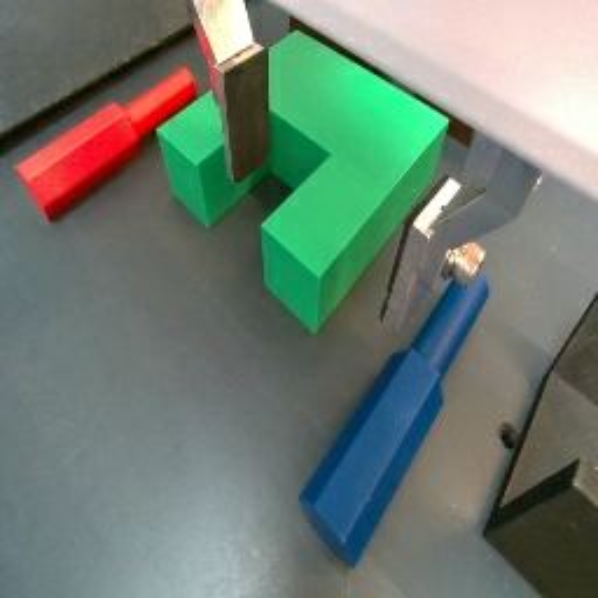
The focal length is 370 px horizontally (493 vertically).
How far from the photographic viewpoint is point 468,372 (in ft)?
0.489

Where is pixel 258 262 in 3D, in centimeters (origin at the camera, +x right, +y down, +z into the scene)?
(-1.6, -1.4, 17.4)

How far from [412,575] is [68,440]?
127mm

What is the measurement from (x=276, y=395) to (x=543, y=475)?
96 millimetres

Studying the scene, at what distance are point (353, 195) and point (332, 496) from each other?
89 mm

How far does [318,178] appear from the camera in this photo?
0.511 ft

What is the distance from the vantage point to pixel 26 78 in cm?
20.9

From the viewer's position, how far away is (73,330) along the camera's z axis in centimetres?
15.7

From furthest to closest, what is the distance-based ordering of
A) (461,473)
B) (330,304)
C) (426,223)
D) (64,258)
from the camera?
(64,258) → (330,304) → (461,473) → (426,223)

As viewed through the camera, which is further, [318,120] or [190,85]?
[190,85]

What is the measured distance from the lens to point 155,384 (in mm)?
146

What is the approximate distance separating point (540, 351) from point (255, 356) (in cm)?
12.0

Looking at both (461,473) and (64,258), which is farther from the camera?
(64,258)

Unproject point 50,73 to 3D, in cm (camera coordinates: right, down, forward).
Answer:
(-14.3, -10.2, 21.5)

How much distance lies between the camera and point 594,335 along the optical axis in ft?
0.440

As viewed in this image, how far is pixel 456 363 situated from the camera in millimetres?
151

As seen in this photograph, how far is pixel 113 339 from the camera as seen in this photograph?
155 millimetres

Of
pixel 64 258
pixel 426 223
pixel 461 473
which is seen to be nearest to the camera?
pixel 426 223

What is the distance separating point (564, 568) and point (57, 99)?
28.6 cm

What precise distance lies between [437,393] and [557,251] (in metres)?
0.104

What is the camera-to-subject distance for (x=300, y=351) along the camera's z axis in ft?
0.502

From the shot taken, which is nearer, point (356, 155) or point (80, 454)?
point (80, 454)

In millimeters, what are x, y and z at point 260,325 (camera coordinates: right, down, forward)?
(-14, 8, 158)
